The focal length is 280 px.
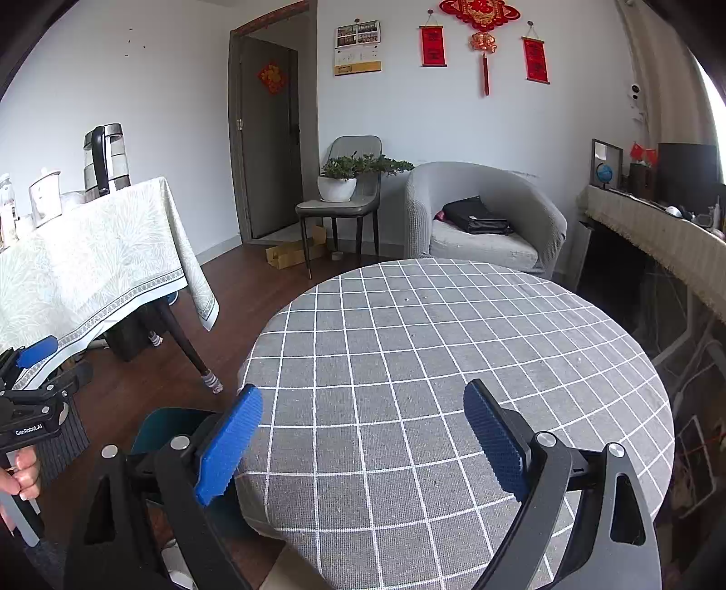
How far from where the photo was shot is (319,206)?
4.649 ft

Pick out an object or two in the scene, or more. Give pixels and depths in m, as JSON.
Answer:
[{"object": "round table", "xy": [431, 327], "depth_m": 0.300}, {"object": "grey armchair", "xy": [486, 213], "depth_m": 1.268}, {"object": "bin", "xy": [168, 427], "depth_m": 0.472}]

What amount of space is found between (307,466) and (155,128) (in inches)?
86.08

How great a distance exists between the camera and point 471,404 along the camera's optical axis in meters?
0.103

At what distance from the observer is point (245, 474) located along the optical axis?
0.155 metres

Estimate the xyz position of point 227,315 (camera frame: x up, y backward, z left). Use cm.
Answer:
(-4.7, -130.6, 68.4)

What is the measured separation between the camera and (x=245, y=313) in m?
1.319

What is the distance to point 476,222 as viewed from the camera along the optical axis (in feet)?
3.792

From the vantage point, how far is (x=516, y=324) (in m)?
0.300

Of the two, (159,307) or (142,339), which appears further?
(142,339)

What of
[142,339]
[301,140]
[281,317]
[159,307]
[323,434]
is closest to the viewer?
[323,434]

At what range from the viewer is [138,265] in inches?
19.43

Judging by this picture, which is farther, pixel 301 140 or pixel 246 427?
pixel 301 140

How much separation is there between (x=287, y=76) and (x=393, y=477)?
3169mm

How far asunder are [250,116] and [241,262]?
135.6cm

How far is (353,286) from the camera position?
0.386 meters

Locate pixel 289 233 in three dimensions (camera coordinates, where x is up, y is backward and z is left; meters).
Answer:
(0.684, -2.504, 0.679)

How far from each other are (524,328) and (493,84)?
5.326 ft
